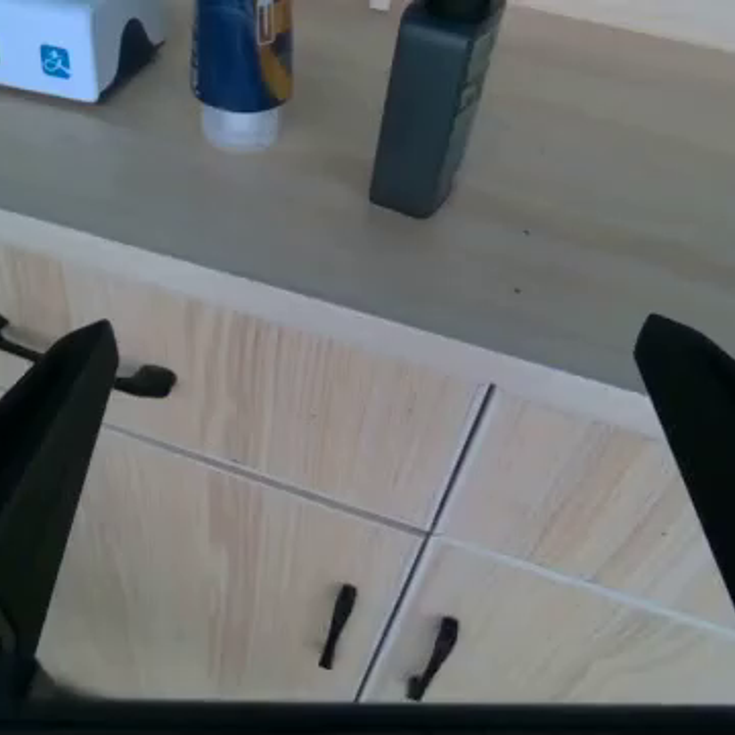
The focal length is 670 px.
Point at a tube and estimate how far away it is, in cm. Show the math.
Position in the image: (237, 58)
Edge pixels: (192, 74), (292, 74)
Size in the image = 292 - 192 = 100 px
True size ≈ 5.4 cm
Depth = focal length · true size / size in the image = 670 · 5.4 / 100 = 36.2 cm
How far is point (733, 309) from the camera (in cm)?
33.9
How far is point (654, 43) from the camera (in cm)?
58.2
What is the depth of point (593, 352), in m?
0.302
